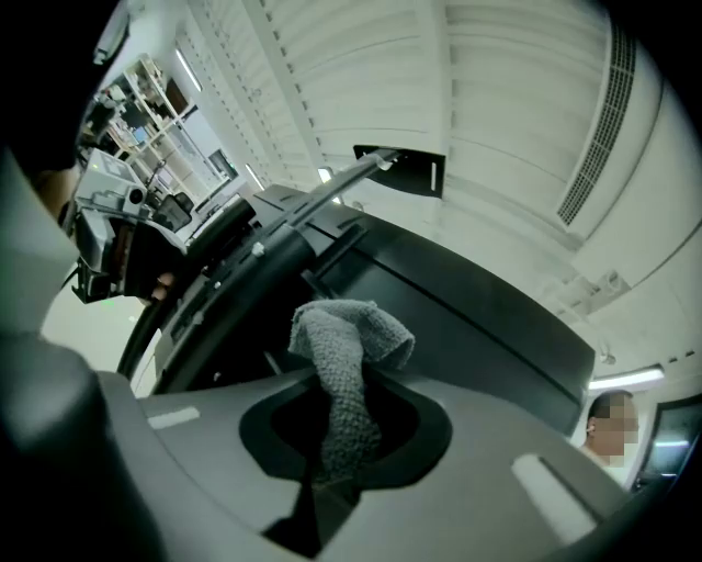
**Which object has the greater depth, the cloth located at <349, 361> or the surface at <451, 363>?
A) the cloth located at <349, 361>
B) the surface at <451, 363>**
B

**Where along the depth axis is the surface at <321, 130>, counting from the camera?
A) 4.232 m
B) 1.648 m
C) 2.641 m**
B

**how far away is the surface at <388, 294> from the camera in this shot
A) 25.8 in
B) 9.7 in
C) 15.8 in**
B

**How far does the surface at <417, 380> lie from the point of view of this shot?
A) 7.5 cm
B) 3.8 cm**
A

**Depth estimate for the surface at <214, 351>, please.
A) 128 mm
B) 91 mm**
A

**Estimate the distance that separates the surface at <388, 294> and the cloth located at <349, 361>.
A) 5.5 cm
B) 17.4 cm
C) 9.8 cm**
B

